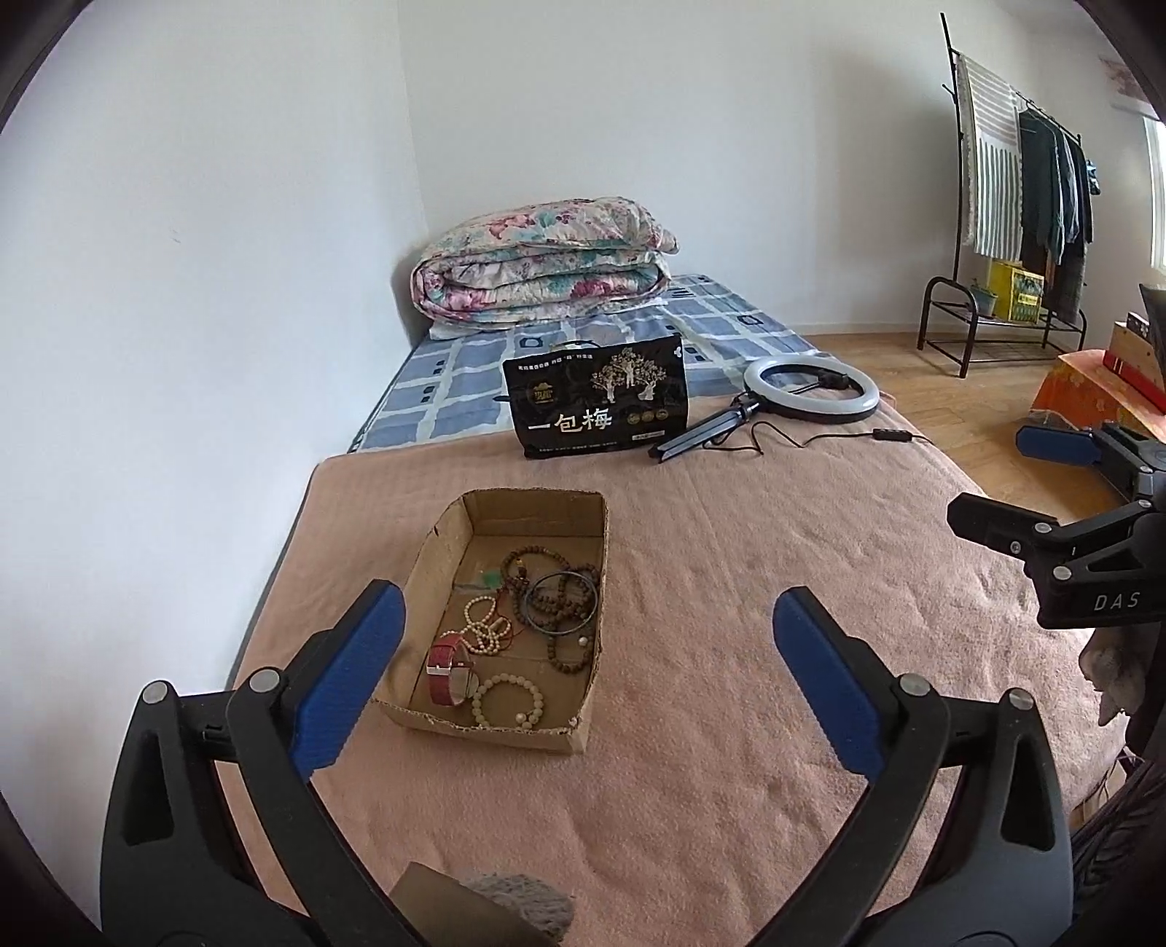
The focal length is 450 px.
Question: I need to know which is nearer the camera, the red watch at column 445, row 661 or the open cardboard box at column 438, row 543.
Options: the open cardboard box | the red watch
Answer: the red watch

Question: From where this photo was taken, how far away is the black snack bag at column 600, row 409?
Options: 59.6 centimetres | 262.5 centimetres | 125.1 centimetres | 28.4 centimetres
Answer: 59.6 centimetres

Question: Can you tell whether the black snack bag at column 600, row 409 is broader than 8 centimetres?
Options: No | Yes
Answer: Yes

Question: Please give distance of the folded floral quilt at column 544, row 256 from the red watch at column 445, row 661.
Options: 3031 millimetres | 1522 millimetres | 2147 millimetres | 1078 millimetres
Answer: 1078 millimetres

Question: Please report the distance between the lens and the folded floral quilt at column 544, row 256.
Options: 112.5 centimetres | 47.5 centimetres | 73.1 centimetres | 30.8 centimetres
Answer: 112.5 centimetres

